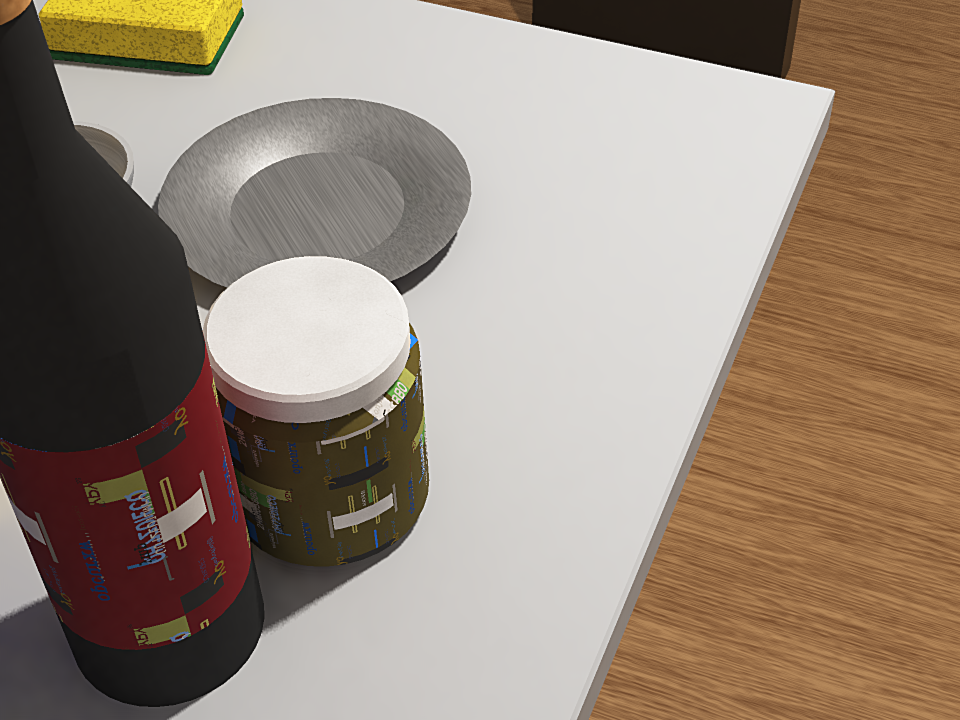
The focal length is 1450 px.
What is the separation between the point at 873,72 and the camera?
80.22 inches

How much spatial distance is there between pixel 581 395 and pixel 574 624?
12.2 cm

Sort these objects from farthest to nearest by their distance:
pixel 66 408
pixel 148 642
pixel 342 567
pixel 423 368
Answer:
pixel 423 368 > pixel 342 567 > pixel 148 642 > pixel 66 408

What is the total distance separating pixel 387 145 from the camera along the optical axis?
2.520ft

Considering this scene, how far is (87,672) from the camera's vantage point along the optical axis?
0.55 meters

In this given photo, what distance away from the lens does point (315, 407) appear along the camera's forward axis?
521 millimetres

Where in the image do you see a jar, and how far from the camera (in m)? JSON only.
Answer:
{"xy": [320, 408], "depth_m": 0.522}

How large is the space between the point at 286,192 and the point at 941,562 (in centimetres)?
95.2

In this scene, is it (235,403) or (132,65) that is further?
(132,65)

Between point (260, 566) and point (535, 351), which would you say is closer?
point (260, 566)

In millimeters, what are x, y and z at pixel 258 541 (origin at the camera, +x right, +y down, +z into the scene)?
(-90, 74, 588)

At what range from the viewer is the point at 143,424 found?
1.456 feet

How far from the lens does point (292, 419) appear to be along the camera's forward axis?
52.5 cm

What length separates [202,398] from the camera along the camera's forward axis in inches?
18.38

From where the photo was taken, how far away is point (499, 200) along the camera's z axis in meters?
0.75

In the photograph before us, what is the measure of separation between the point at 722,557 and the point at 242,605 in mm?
991

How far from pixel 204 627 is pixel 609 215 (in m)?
0.32

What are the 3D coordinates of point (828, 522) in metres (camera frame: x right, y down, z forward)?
(0.360, 0.168, 1.497)
